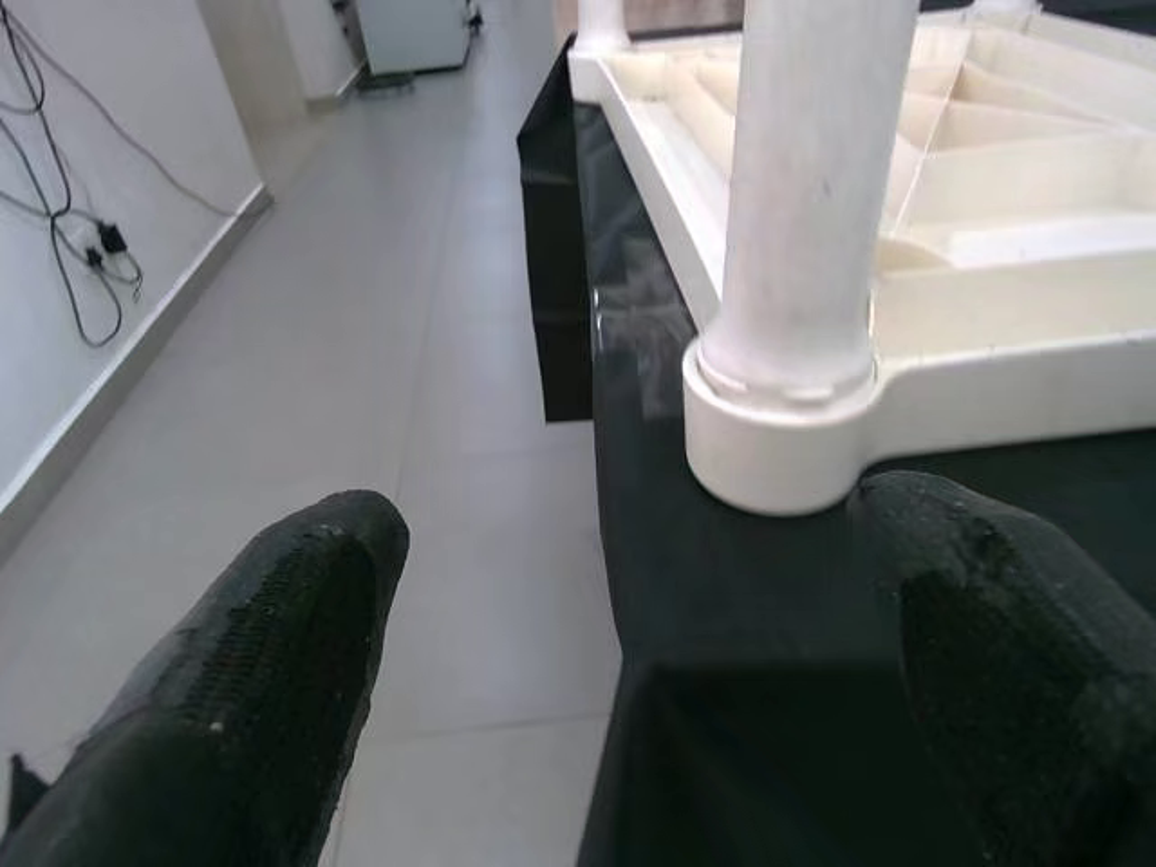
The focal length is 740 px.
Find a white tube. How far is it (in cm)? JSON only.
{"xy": [824, 62], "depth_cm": 16.1}
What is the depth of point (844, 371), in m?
0.204
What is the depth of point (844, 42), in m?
0.158
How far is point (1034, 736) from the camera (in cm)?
6.5
